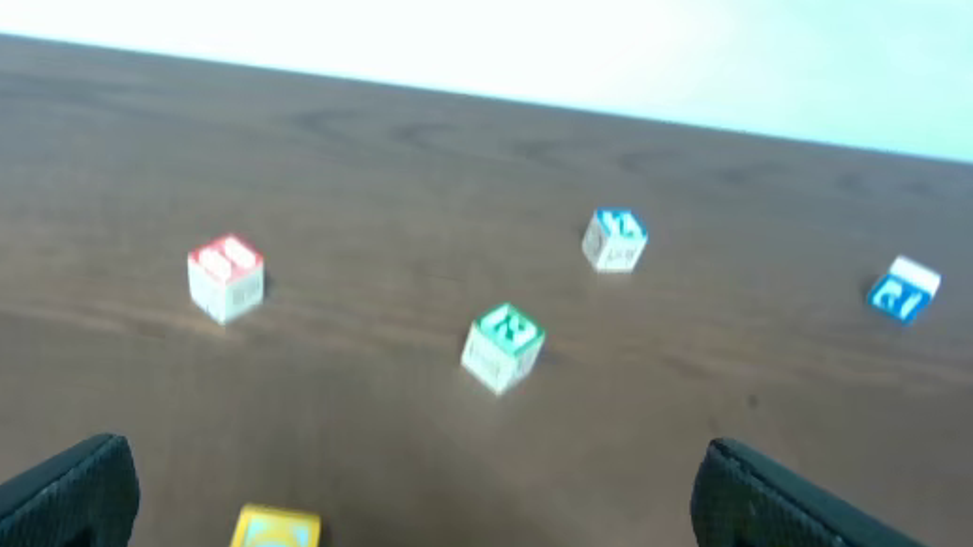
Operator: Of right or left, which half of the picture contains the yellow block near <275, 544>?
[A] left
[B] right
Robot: A
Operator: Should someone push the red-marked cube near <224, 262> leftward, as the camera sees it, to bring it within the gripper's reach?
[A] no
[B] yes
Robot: A
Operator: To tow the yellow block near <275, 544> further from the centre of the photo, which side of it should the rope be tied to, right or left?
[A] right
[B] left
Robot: B
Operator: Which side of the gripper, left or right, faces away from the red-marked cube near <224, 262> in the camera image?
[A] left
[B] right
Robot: B
